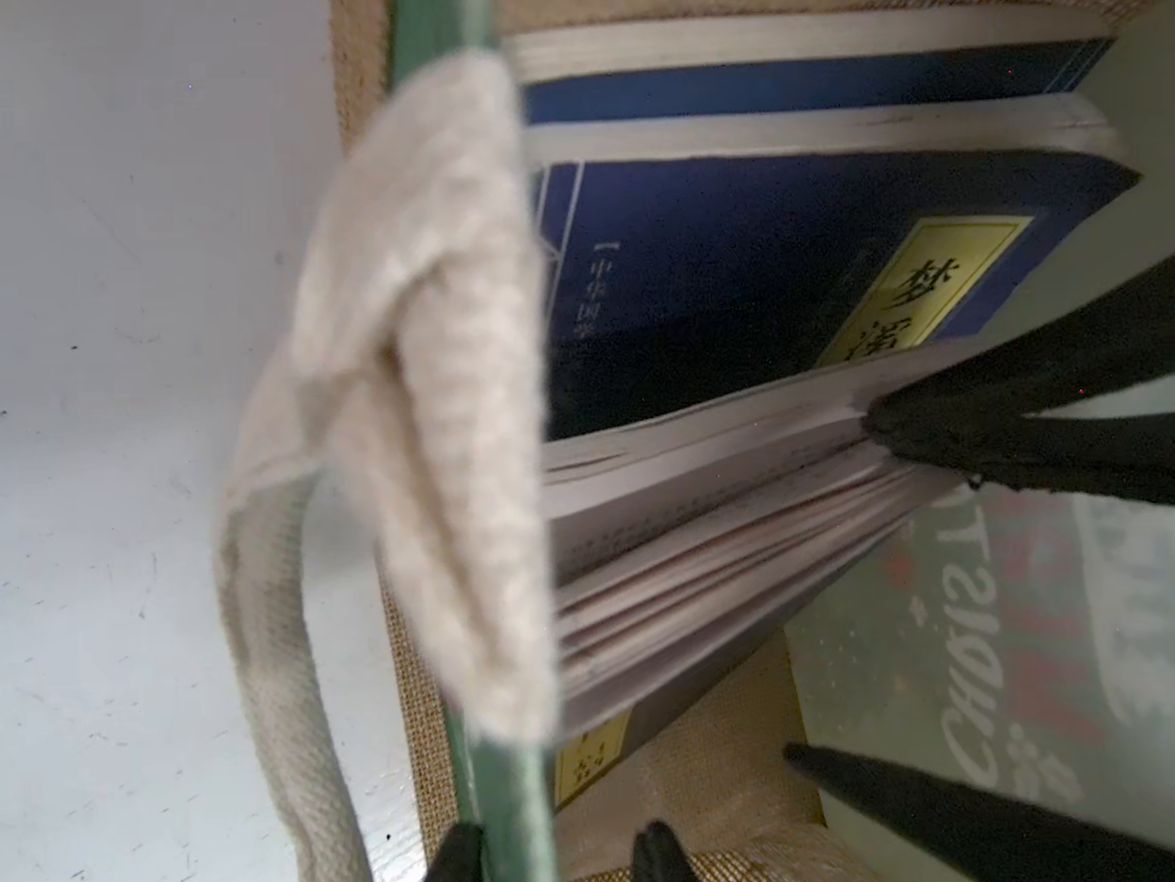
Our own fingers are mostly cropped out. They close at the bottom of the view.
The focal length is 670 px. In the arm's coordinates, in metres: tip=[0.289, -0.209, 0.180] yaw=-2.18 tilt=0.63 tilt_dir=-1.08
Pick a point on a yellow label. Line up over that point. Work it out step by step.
Yellow label: pixel (952, 245)
Where the gripper would land: (414, 655)
Gap right in the picture ≈ 0.096 m
Gap up in the picture ≈ 0.100 m
Picture right, in the arm's axes = (cos(yaw), sin(yaw)) = (cos(-2.18), sin(-2.18)) = (-0.572, -0.820)
Picture up, in the arm's axes = (-sin(yaw), cos(yaw)) = (0.820, -0.572)
Move = gap right · picture right + gap up · picture up = 0.096 · (-0.572, -0.820) + 0.100 · (0.820, -0.572) = (0.027, -0.136) m
Goal = tip + move = (0.289, -0.209) + (0.027, -0.136) = (0.316, -0.345) m
Distance to move = √(0.027² + (-0.136)²) = 0.139 m
Lined up before the move (within 0.02 m)? 0.139 ≥ 0.02, so no
